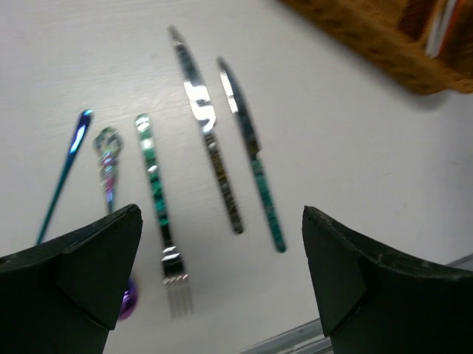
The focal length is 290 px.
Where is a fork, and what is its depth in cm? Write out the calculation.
Location: (176, 276)
Opposite edges: (146, 114), (182, 315)
Apparent size = sqrt((182 - 146)^2 + (315 - 114)^2) = 204 px
Physical size ≈ 22.4 cm
Depth = focal length * physical size / apparent size = 290 * 22.4 / 204 = 31.8 cm
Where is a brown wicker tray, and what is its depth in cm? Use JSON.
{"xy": [366, 25], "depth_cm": 30.1}
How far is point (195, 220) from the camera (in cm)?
32.1
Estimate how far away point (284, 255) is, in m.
0.351
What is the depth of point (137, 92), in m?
0.298
